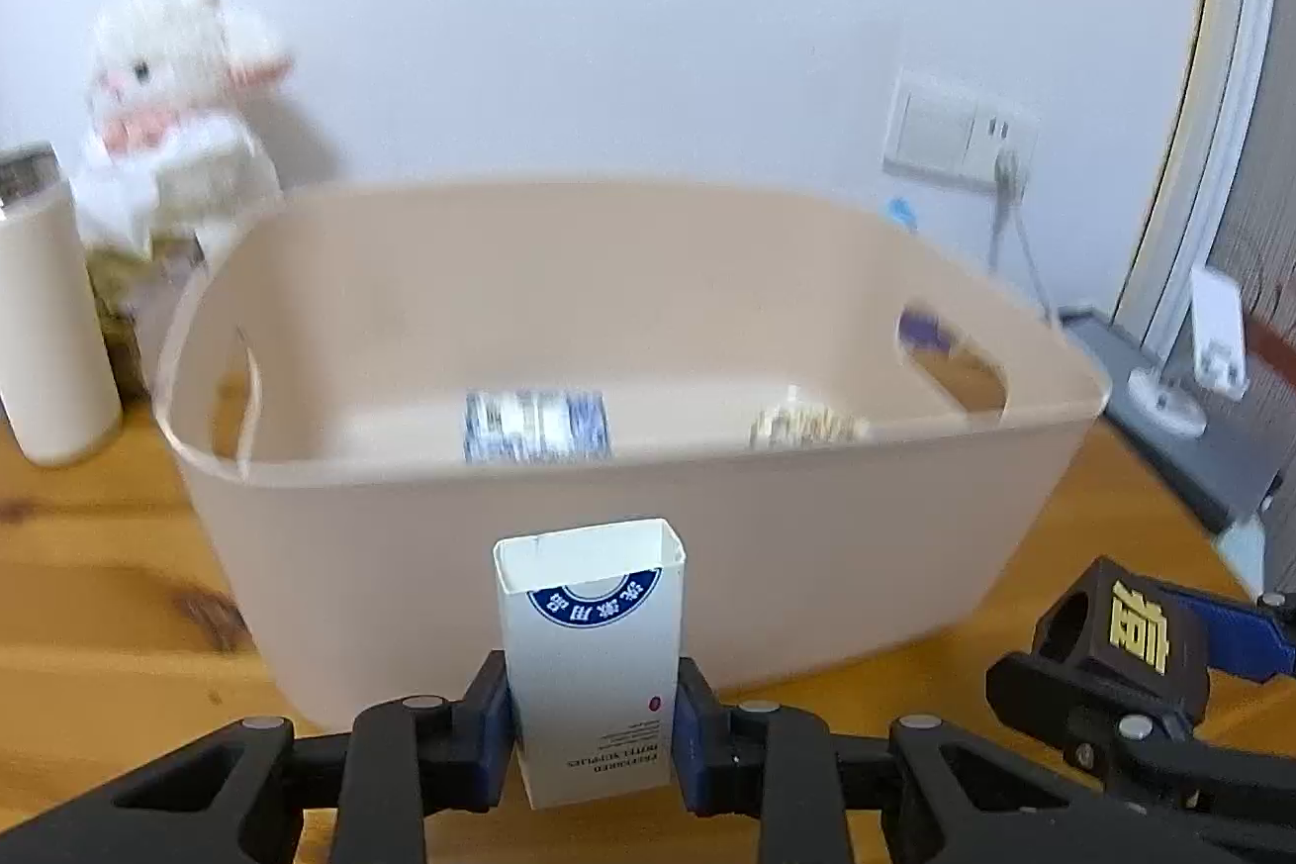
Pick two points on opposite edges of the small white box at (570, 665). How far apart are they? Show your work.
Real size ≈ 2.9 cm
Endpoints: (507, 675), (679, 650)
Size in the image = √((679 − 507)² + (675 − 650)²) = 174 px
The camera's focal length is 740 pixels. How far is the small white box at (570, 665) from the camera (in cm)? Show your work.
Depth = focal length × real size ÷ size in the image = 740 × 2.9 ÷ 174 = 12.3 cm
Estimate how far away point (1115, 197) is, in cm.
62.2
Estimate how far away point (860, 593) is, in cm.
20.8
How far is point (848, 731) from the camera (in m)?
0.24
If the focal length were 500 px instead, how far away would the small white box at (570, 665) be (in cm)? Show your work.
Depth = focal length × real size ÷ size in the image = 500 × 2.9 ÷ 174 = 8.3 cm
